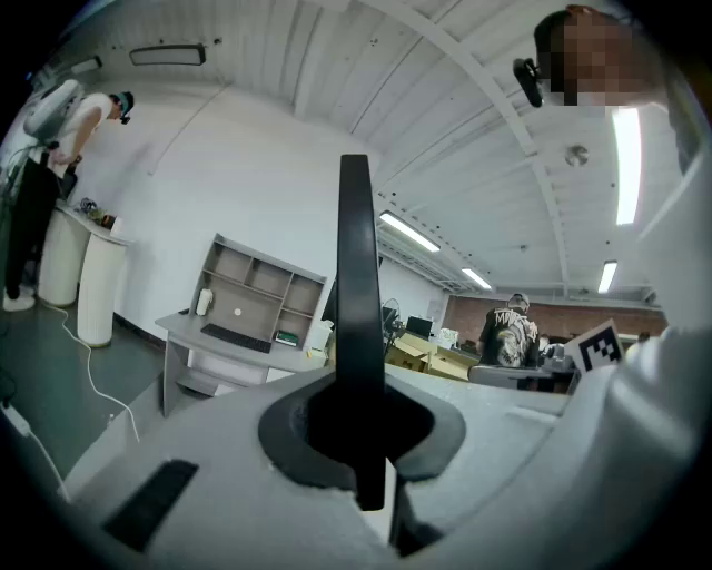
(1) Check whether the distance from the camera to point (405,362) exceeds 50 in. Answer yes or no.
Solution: yes
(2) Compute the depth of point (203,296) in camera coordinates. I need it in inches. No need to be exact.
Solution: 37 in
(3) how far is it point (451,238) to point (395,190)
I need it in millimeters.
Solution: 1507 mm
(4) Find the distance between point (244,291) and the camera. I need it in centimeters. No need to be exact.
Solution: 115 cm
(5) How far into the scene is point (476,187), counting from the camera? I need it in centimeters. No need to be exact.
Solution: 164 cm
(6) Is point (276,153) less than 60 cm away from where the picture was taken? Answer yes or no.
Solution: no
